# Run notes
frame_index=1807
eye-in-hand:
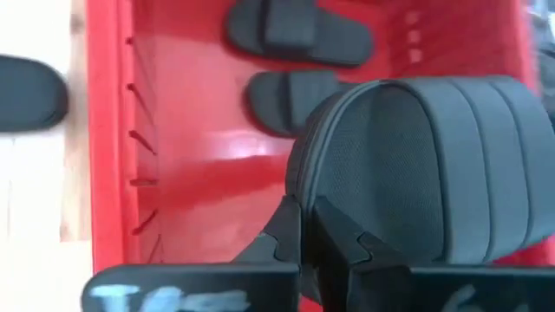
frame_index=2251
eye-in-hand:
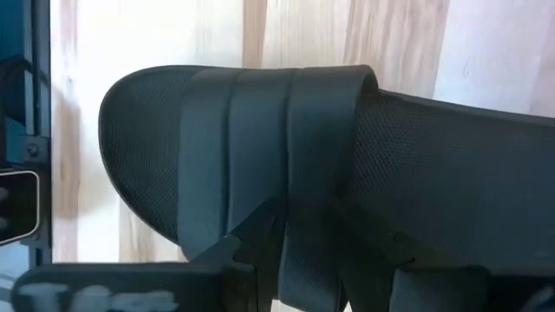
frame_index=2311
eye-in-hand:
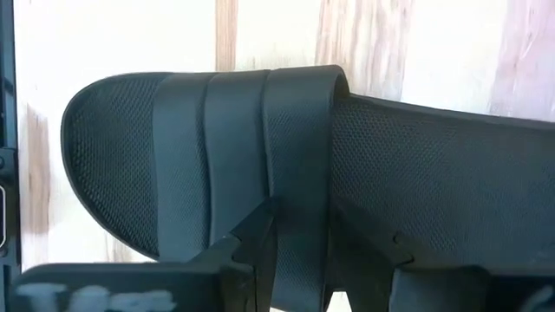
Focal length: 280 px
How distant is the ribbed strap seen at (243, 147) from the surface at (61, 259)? 153 millimeters.
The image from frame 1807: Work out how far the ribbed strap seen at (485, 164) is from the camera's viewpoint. 114 millimeters.
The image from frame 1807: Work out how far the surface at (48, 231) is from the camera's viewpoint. 316 millimeters.
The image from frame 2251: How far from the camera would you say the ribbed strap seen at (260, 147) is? 110 millimeters.
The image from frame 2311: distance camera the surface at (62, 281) 35 millimeters.
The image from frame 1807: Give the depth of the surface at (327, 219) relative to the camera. 83 millimeters.
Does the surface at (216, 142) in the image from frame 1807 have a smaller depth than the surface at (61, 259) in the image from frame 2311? No.
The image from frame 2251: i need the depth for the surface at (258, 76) 112 millimeters.
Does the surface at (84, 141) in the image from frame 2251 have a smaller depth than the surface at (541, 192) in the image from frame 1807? No.
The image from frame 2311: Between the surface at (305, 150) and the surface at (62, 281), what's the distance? 83 millimeters.
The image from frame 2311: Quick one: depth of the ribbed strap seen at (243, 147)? 112 millimeters.
